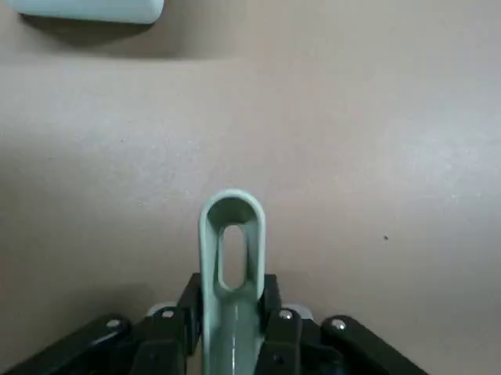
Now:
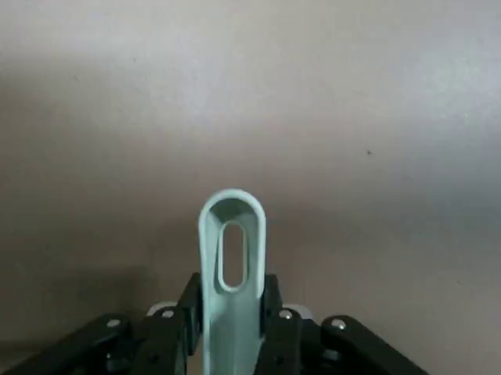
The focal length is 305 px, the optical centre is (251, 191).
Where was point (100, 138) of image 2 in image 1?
[74, 228]
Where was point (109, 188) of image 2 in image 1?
[80, 291]
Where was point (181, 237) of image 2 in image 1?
hidden
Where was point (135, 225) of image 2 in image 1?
hidden
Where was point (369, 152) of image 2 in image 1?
[386, 237]
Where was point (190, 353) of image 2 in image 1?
on the gripper
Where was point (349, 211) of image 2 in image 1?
[373, 308]
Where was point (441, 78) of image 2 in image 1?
[446, 158]
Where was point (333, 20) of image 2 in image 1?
[332, 103]
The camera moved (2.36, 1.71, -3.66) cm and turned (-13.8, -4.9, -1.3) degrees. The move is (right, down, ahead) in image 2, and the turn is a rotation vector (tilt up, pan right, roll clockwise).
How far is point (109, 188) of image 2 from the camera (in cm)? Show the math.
Same point in image 1: (80, 291)
Lens distortion: small
With the camera's turn undone = (80, 291) rotated by (13.8, 4.9, 1.3) degrees = (118, 209)
Shift in y = 209 - 188 = 21 px
Pixels from centre = 209 - 191 = 18 px
Depth = (focal length × move down - pixels from centre × move ahead) / shift = (305 × 1.71 - 18 × (-3.66)) / 21 = (521.55 - (-65.88)) / 21 = 587.43 / 21 = 28.0 cm
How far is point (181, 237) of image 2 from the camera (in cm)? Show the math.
Same point in image 1: hidden, so can't triangulate
Depth by eye ≈ 27.3 cm
